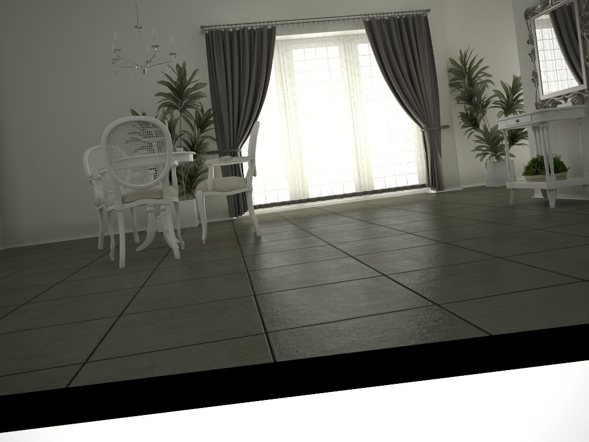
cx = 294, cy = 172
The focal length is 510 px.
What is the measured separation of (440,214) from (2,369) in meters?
3.70

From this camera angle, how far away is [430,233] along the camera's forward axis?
3.50 metres

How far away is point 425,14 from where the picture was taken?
24.5 feet

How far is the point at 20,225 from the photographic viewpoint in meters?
6.69

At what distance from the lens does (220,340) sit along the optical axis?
1686 millimetres

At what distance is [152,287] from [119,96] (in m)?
4.74

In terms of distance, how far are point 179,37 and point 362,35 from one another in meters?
2.61

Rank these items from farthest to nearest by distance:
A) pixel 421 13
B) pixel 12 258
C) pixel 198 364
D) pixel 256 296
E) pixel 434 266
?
pixel 421 13 > pixel 12 258 > pixel 434 266 > pixel 256 296 > pixel 198 364

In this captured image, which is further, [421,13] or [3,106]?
[421,13]

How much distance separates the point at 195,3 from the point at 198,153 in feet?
7.28

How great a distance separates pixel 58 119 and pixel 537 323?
262 inches

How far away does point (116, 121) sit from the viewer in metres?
3.54

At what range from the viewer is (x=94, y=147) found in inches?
207

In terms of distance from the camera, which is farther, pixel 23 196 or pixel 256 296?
pixel 23 196

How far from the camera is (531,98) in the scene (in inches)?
198

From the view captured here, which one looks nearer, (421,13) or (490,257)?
(490,257)

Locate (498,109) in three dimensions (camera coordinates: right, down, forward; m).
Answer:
(3.22, -1.00, 8.02)

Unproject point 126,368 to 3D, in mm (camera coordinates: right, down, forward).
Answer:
(-505, 588, 1531)

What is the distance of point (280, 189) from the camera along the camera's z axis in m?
7.10

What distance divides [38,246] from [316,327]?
577cm

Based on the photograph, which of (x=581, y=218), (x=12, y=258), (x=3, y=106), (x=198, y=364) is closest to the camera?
(x=198, y=364)

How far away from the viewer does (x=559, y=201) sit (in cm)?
450

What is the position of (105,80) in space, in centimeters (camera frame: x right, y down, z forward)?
(-256, -126, 688)
